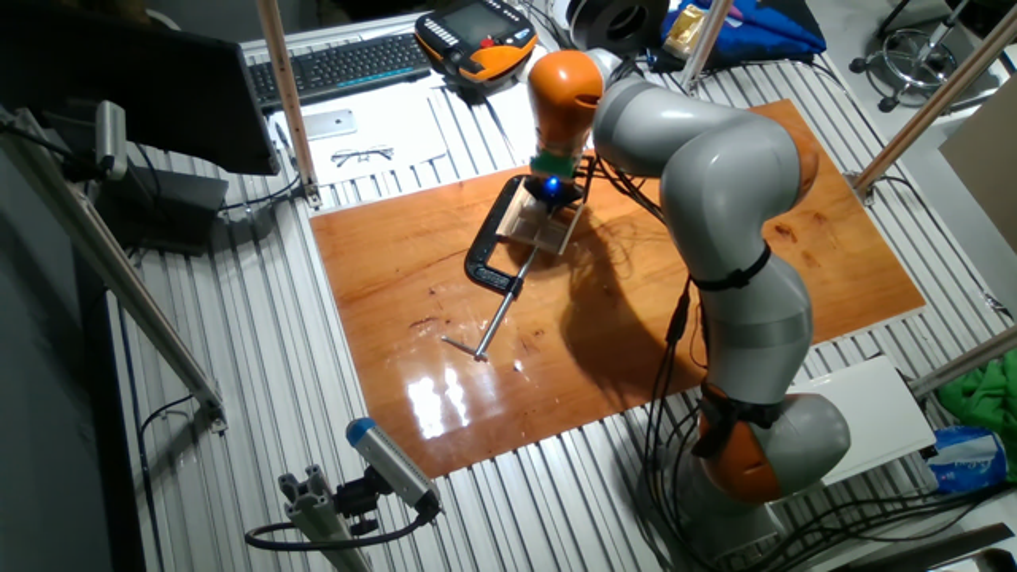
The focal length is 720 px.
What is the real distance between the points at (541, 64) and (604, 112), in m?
0.17
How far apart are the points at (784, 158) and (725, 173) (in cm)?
8.3
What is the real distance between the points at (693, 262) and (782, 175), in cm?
15.0
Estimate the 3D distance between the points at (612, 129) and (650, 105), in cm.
6.3
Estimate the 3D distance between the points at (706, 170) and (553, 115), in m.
0.39
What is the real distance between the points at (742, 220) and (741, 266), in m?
0.06
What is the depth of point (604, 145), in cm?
106.8
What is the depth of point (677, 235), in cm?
91.5
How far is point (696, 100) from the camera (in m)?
1.01
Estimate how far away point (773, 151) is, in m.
0.88
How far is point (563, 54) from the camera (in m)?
1.17
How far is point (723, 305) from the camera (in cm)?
93.9
